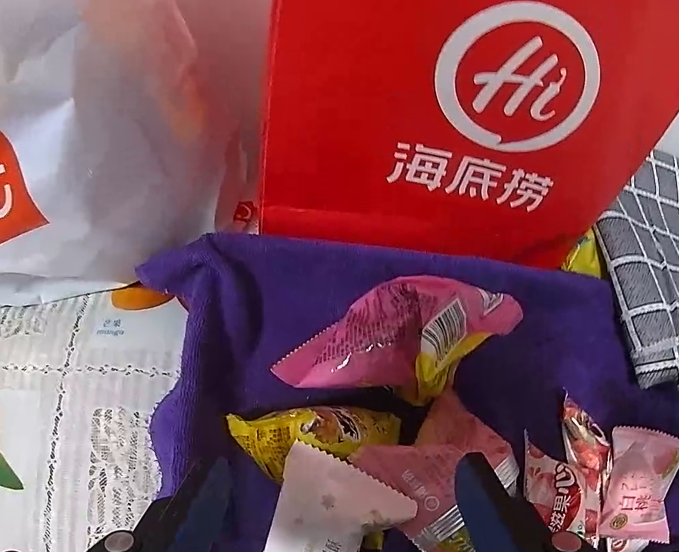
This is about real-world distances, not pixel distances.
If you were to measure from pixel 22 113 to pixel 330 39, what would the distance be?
125 millimetres

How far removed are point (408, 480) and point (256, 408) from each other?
0.295 feet

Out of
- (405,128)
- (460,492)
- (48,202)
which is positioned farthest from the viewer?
(405,128)

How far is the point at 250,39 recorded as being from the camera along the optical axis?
248 millimetres

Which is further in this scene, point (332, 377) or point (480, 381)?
point (480, 381)

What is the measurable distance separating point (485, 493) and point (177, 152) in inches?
7.66

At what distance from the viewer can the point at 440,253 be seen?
252 mm

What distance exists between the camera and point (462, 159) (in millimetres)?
209

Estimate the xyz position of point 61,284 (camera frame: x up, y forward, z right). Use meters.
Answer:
(0.002, 0.216, -0.170)

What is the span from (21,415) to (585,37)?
0.342 m

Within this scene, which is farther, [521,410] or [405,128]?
[521,410]

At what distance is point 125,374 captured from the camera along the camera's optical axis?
7.96 inches

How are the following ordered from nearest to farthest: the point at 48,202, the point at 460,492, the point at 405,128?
the point at 460,492, the point at 48,202, the point at 405,128

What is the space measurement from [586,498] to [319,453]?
16.4 centimetres

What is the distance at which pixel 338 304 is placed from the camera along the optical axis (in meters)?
0.245

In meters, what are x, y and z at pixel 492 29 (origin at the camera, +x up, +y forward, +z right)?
(0.108, 0.148, 0.063)

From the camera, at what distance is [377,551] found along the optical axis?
0.163 metres

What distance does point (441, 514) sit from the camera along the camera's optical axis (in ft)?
0.462

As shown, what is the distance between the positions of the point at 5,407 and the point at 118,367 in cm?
7.8

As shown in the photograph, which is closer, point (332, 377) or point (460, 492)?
point (460, 492)

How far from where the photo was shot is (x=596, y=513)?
0.583ft

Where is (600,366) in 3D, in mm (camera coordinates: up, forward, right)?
(-58, 256, 190)

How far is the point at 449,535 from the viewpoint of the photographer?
138mm
